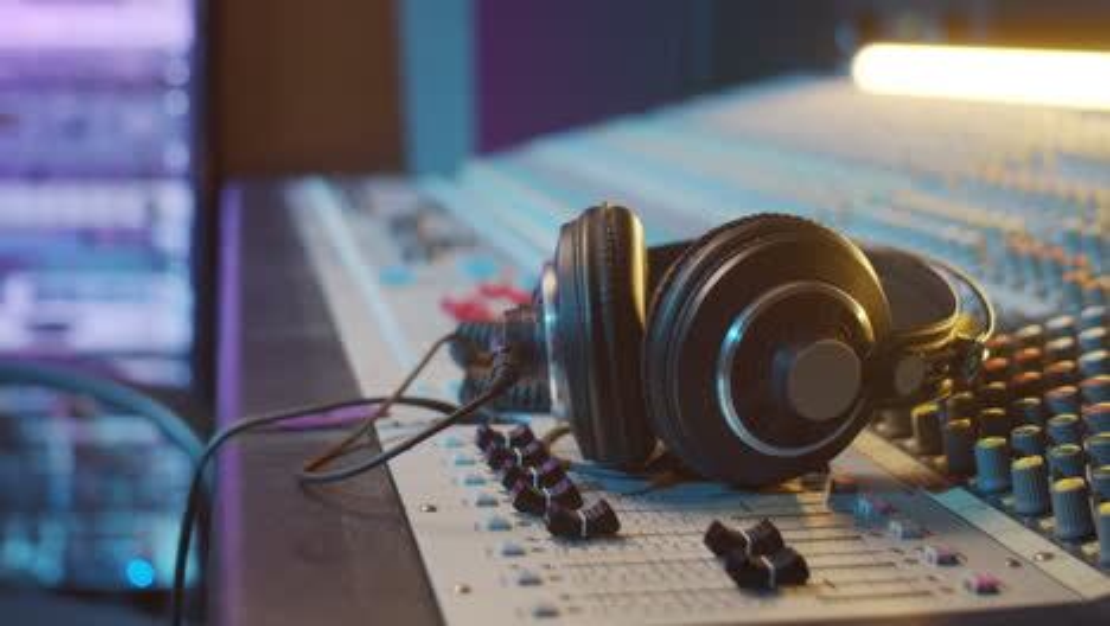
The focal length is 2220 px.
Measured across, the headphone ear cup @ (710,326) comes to 10.1 cm.
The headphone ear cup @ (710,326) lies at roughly 81.2 cm from the camera.
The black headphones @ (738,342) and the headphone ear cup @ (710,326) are 1.2 cm apart.
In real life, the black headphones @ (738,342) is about 18.0 cm long.
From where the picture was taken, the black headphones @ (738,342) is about 81.2 cm away.
